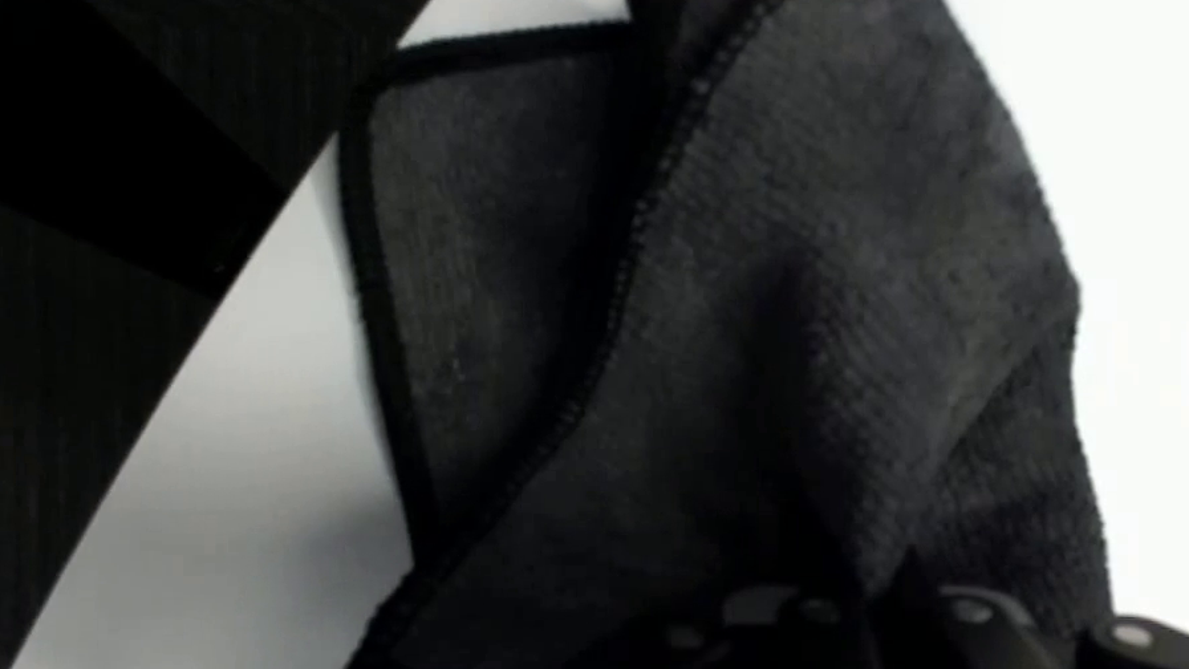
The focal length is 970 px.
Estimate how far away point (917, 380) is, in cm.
13.8
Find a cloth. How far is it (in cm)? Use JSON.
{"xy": [718, 282], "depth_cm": 14.9}
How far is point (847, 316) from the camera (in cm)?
13.7
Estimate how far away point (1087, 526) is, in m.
0.149
